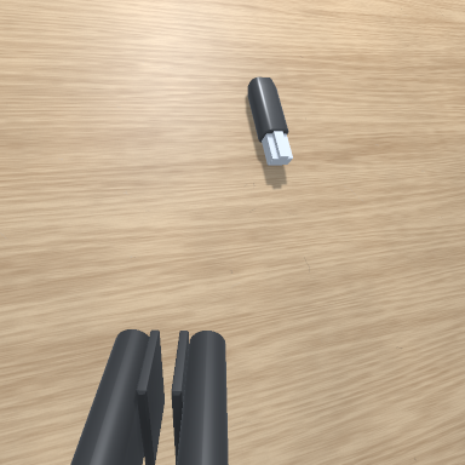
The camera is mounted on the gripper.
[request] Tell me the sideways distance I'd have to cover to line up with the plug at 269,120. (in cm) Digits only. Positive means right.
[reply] +3.7
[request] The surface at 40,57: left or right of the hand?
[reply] left
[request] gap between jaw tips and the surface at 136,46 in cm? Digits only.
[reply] 17.4
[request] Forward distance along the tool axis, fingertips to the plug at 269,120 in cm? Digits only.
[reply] 13.0
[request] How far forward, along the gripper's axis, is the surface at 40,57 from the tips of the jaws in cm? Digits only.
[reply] 13.4
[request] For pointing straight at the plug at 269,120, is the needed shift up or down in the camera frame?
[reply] up
